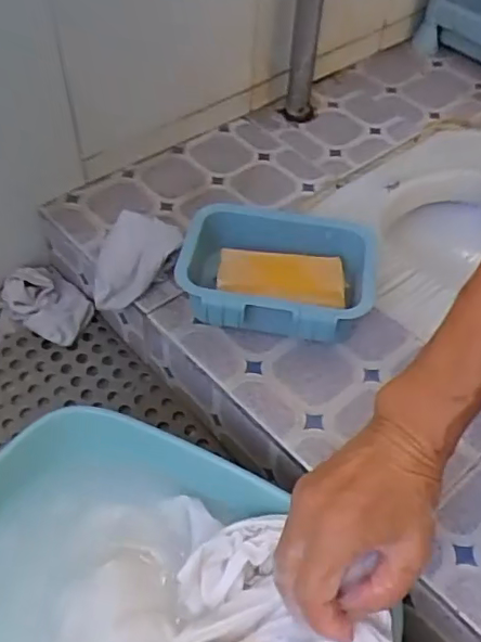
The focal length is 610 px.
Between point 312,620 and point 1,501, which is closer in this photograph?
point 312,620

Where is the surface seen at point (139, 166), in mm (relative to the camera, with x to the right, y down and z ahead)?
(-117, -177, 710)

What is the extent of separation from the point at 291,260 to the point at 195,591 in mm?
309

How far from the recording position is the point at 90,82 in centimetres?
72.9

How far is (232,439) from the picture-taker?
578 mm

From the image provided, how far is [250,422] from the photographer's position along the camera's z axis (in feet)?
1.708

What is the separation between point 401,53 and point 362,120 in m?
0.174

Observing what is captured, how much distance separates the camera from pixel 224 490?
46.9cm

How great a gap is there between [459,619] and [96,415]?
30.3 centimetres

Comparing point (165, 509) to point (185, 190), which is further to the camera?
point (185, 190)

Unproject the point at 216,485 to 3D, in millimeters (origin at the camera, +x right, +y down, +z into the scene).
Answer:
(-19, 128, 469)

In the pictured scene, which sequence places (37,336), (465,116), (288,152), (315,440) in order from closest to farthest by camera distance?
(315,440), (37,336), (288,152), (465,116)

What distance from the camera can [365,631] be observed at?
364 mm

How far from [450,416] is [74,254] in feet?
1.427

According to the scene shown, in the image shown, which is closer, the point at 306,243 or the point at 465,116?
the point at 306,243

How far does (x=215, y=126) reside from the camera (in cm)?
77.4

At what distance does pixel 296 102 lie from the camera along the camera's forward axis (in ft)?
2.629

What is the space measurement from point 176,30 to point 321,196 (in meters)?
0.239

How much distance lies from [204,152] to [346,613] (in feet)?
1.782

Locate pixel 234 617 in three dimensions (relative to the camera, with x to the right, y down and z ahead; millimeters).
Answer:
(-4, 206, 415)

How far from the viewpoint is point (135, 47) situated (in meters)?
0.692

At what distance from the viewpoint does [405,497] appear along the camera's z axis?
34.8 centimetres

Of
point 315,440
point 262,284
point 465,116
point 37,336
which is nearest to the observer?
point 315,440
